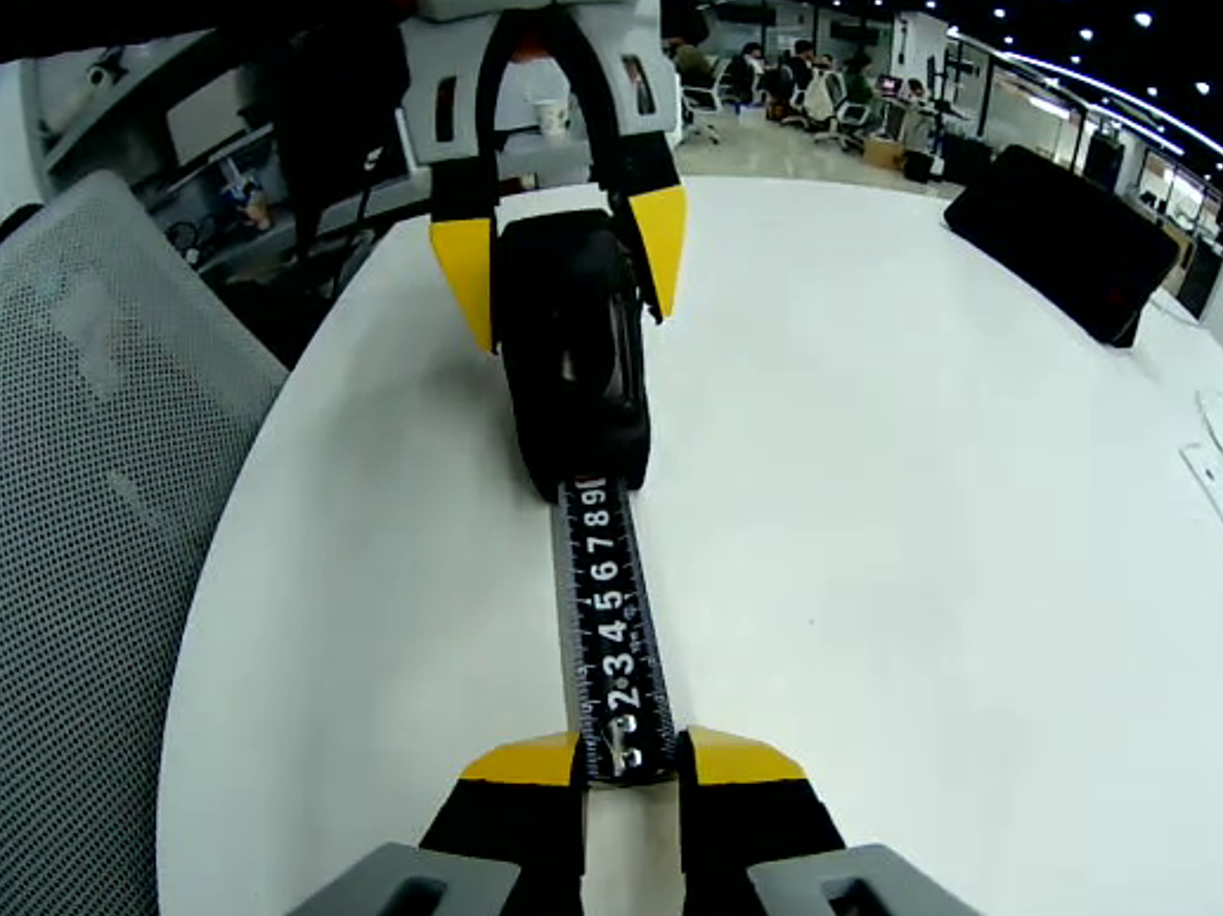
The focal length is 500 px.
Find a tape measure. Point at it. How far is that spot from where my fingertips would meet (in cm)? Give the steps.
Where the fingertips would meet: pixel (632, 729), depth ≈ 12.5 cm
Tape measure: pixel (628, 732), depth ≈ 12.0 cm
Ahead = object depth − fingertip depth = 12.0 − 12.5 = -0.5 cm
Right of the fingertips ≈ -0.1 cm
Down from the fingertips ≈ -0.2 cm
Total distance = √(ahead² + right² + down²) = √((-0.5)² + (-0.1)² + (-0.2)²) = 0.5 cm
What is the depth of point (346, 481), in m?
0.195
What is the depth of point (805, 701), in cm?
12.8
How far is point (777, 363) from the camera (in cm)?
22.6
